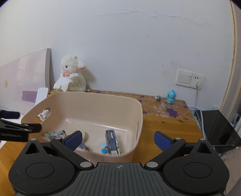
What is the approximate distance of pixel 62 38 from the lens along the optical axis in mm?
547

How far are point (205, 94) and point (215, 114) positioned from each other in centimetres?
14.7

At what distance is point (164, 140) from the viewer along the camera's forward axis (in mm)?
106

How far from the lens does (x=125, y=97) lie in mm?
324

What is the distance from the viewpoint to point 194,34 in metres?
0.400

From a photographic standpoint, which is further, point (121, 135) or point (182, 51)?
point (182, 51)

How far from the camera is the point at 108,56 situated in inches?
22.17

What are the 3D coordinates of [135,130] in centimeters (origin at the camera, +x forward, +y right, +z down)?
(31.1, 4.6, 6.9)

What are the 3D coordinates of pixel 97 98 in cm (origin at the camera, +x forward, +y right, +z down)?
(34.4, -6.7, -2.3)

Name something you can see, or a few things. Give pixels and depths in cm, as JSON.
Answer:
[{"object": "wall socket", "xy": [189, 78], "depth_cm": 51.6}, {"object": "dark box", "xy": [112, 139], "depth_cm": 27.7}]

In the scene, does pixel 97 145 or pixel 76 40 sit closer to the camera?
pixel 97 145

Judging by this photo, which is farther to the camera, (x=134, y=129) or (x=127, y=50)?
(x=127, y=50)

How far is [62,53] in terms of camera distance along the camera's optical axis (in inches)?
23.43

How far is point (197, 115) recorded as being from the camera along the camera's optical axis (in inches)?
20.18

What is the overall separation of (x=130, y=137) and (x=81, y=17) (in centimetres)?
66.2

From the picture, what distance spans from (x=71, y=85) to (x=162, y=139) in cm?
47.0

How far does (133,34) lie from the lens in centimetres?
48.0

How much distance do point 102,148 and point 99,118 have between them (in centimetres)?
12.0
